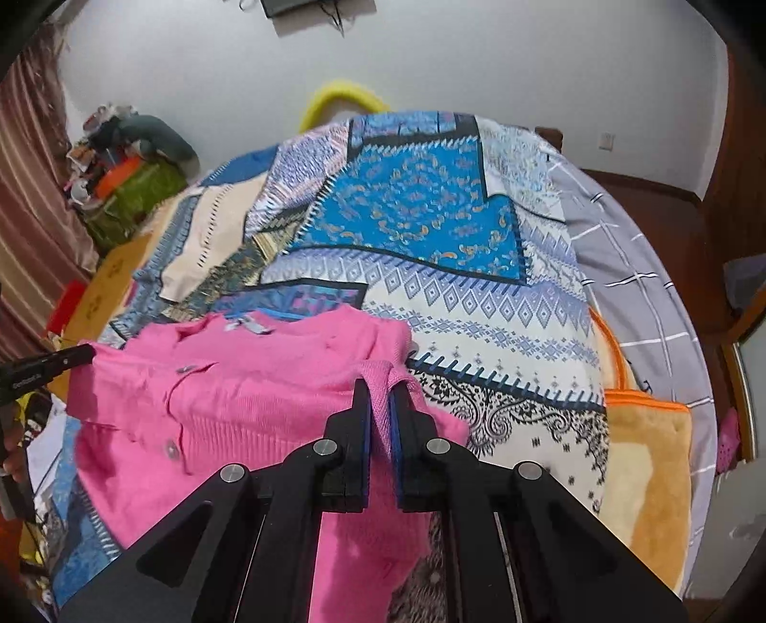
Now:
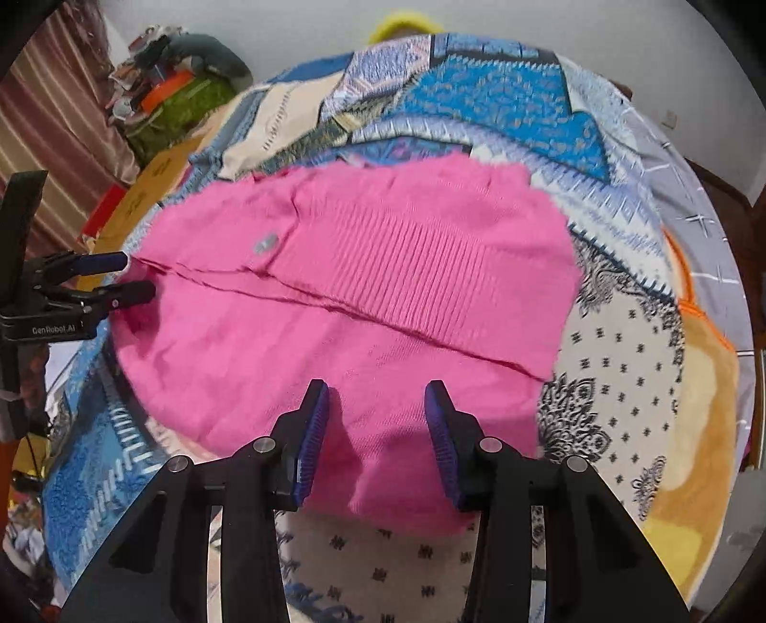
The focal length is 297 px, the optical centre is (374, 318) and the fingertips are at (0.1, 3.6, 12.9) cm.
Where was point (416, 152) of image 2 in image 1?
[314, 301]
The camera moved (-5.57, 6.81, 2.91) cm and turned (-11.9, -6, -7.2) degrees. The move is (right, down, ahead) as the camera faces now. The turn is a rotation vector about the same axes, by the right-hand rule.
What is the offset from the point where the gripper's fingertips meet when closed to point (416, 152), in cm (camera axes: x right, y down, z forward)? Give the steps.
Match in image 1: (314, 301)
Lens distortion: too large to triangulate
Depth ≈ 21.8 cm
Right of the camera ≈ 3.5 cm
Down from the camera ≈ -13.8 cm
From the fingertips = (right, down, depth) - fingertips = (3.5, -13.8, 21.8) - (0.1, 3.6, 12.9) = (3.4, -17.4, 8.9) cm
Would closing now pinch that exact spot? no
